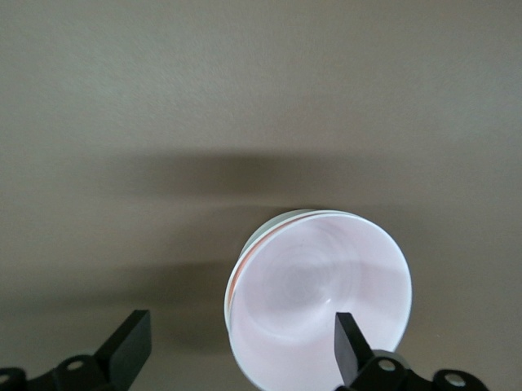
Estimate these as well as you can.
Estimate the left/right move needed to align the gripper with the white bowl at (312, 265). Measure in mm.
right 48
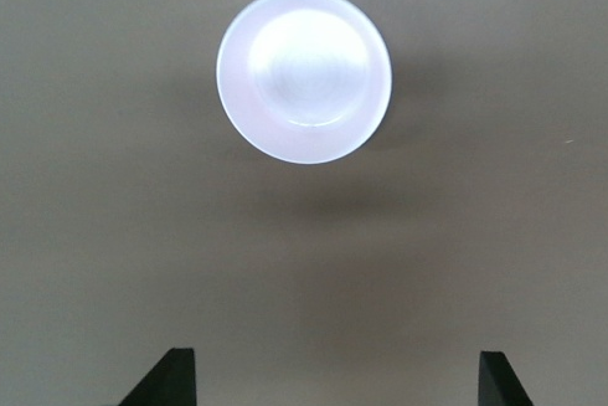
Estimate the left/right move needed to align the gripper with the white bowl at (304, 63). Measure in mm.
left 41
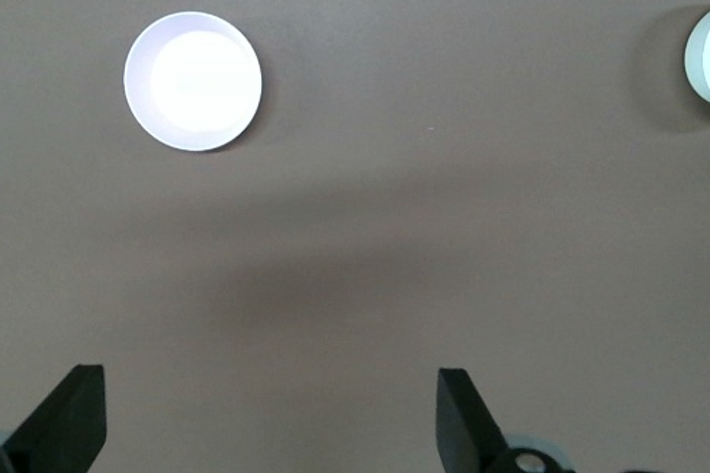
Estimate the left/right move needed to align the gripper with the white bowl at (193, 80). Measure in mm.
left 98
